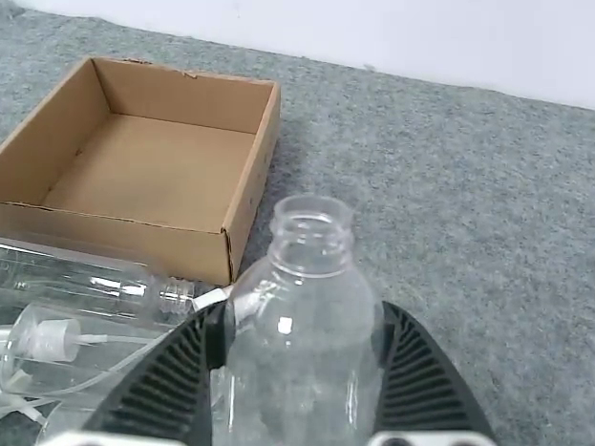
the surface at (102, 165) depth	33.3cm
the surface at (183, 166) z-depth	33.6cm
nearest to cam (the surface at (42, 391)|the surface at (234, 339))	the surface at (234, 339)
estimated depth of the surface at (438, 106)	41.6cm
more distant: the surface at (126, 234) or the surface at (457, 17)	the surface at (457, 17)
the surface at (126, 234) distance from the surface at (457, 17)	35.0cm
